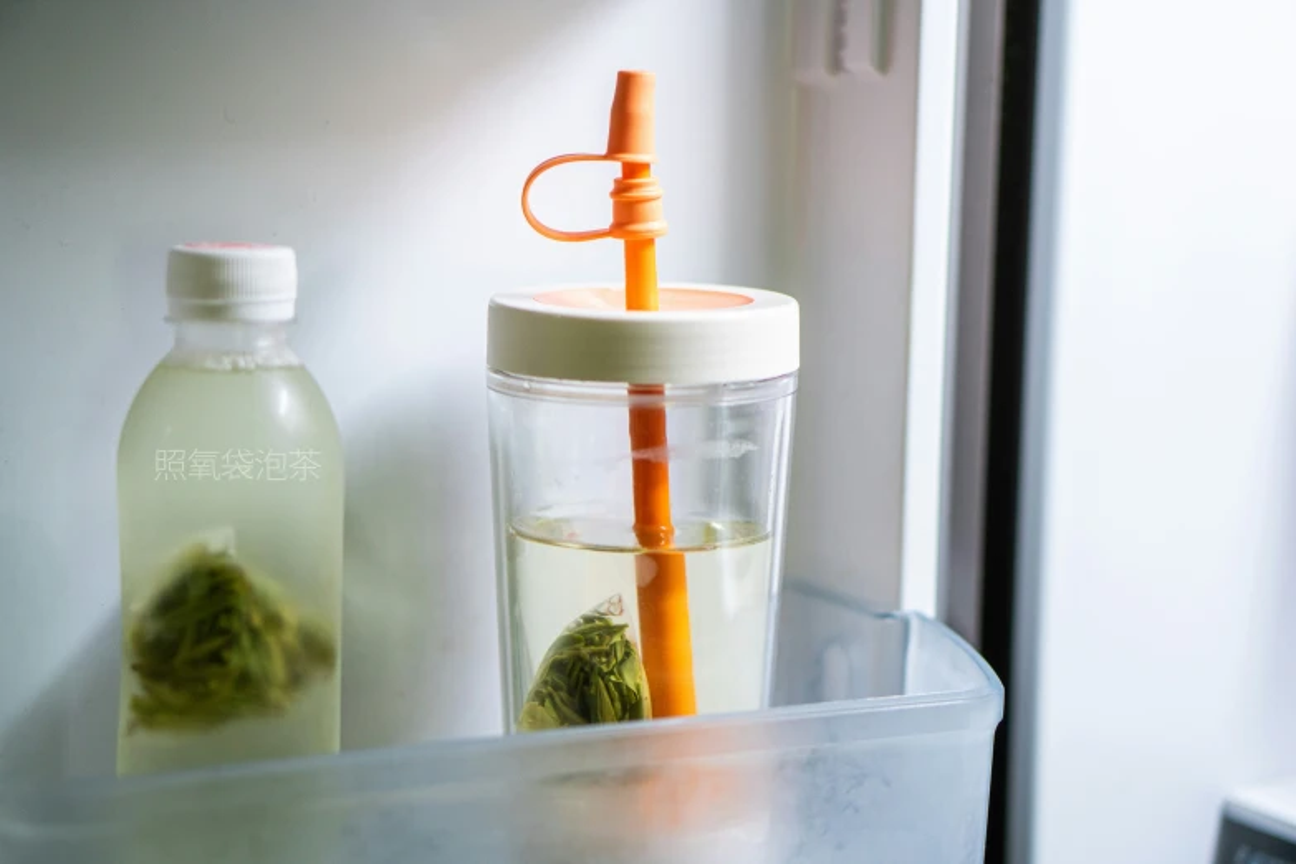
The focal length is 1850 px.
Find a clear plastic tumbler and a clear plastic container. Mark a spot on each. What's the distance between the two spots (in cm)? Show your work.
Clear plastic tumbler: at (638, 500), depth ≈ 55.5 cm
Clear plastic container: at (227, 527), depth ≈ 54.8 cm
Offset across the image ≈ 12.2 cm
Depth offset = 55.5 - 54.8 = 0.7 cm
Straight-line distance = sqrt(offset across the image^2 + depth offset^2) = sqrt(12.2^2 + 0.7^2) = 12.2 cm
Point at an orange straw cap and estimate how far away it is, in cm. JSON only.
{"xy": [628, 153], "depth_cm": 55.1}
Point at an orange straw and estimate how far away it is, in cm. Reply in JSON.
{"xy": [646, 419], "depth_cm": 55.0}
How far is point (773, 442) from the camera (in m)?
0.58
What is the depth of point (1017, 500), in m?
0.61
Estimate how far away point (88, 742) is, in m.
0.57
